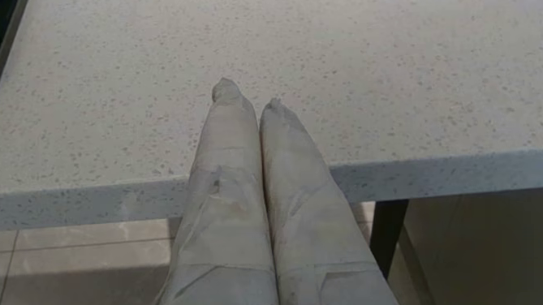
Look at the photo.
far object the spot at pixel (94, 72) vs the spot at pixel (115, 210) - the spot at pixel (94, 72)
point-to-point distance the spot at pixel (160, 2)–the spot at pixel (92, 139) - 178 millimetres
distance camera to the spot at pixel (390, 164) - 344 millimetres
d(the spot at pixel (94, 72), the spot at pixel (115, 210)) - 119 millimetres
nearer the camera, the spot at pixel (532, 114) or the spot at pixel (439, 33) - the spot at pixel (532, 114)
